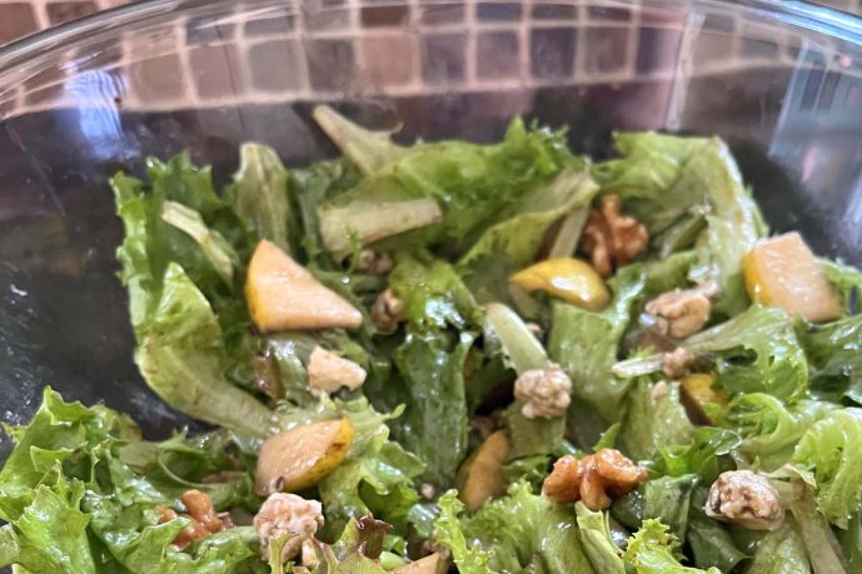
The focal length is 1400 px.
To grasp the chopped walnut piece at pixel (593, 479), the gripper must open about 0.5 inches.
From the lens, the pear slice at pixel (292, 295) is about 14.5 inches away.
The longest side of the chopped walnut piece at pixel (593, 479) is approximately 1.0 inches.
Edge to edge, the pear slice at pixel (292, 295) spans 0.8 inches.
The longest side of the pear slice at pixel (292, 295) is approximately 1.3 inches.
